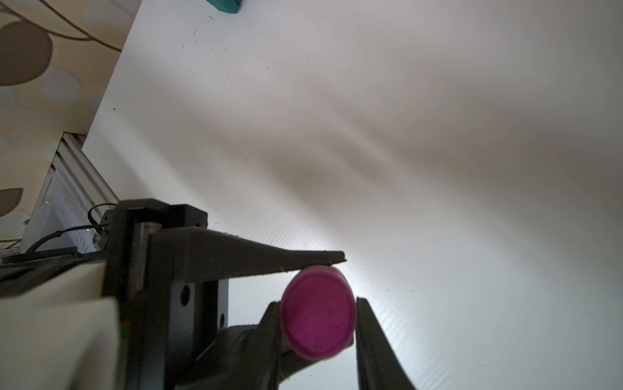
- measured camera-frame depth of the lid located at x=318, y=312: 8.4 cm
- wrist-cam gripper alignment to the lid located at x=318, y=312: 0.2 cm to the right, 1.2 cm up
